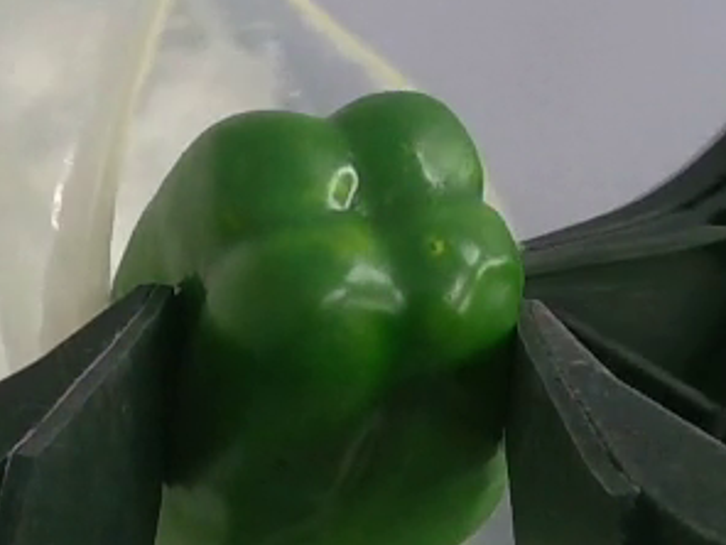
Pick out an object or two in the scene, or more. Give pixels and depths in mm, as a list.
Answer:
- green pepper (332,367): 123 mm

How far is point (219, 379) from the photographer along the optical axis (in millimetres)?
129

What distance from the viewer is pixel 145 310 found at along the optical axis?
0.441 feet

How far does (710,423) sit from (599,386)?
0.427 feet

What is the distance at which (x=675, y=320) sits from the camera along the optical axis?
22.8 centimetres

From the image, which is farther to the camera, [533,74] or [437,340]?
[533,74]

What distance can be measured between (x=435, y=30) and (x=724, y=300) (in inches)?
17.89

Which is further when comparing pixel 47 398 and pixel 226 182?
pixel 226 182

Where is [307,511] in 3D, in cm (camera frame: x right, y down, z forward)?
(-0.8, 3.4, 14.0)

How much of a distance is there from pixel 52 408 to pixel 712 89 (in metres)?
0.61

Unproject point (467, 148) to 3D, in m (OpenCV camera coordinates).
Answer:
(0.016, -0.019, 0.144)

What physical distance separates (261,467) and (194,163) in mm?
44

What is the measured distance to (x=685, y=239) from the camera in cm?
21.9

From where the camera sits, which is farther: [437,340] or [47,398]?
[437,340]

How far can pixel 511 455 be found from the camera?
0.14m

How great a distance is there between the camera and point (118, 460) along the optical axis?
0.12 metres

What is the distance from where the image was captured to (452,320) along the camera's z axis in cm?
12.7

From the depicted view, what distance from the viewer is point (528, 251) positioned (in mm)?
223
